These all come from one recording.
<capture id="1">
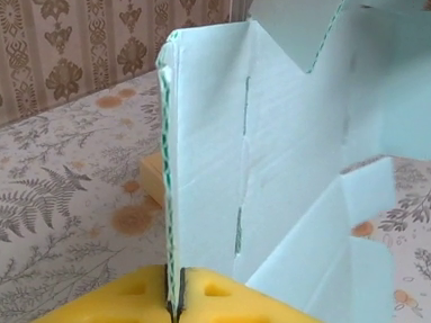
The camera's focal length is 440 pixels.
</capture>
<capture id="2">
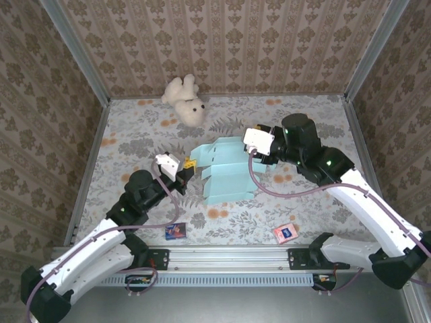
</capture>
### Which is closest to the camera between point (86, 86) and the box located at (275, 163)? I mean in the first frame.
box located at (275, 163)

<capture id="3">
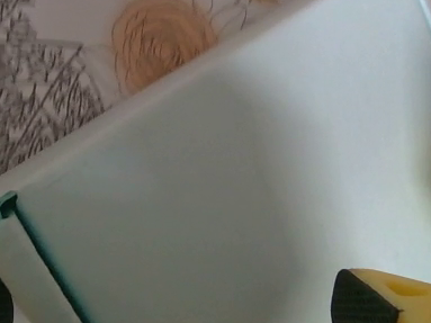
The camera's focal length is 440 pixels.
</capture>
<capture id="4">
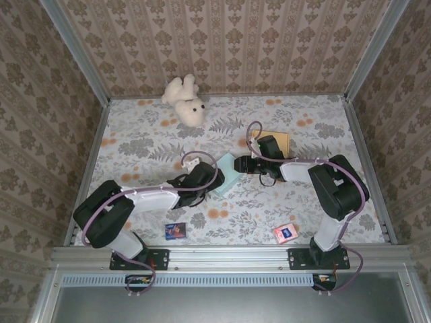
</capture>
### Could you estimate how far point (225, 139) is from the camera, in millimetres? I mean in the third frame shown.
101

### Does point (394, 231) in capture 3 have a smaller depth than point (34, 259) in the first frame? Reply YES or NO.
YES

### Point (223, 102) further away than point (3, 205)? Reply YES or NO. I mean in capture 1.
NO

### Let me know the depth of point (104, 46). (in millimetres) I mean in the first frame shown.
714

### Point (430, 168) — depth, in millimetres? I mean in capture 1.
588

